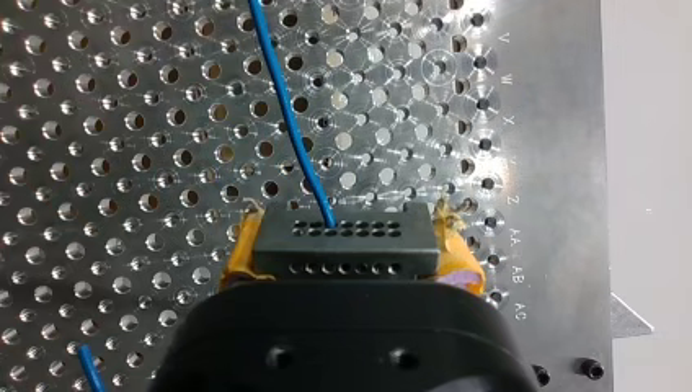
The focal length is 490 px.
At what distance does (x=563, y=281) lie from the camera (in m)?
0.260

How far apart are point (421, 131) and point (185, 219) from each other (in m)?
0.128

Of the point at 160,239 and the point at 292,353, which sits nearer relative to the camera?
the point at 292,353

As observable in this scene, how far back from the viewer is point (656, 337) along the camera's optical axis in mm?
289

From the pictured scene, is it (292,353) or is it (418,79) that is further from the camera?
(418,79)

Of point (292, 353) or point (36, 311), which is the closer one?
point (292, 353)

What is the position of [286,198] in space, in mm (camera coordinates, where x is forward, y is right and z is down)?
(249, -30, -2)

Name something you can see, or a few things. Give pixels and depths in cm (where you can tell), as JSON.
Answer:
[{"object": "black multi-hole connector", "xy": [343, 240], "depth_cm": 11.2}, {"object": "blue cable", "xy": [286, 98]}]

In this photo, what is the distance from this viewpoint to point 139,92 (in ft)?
0.789

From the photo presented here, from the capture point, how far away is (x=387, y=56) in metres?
0.245

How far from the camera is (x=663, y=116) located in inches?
10.50

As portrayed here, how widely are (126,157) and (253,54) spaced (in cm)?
8.1

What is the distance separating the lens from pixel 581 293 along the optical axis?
0.261 m

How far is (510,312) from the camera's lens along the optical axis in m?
0.260

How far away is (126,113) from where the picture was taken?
24.1cm

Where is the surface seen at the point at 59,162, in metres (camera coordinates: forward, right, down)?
(0.243, -0.141, -0.019)

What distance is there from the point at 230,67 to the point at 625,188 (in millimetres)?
224

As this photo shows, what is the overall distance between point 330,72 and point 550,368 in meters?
0.195
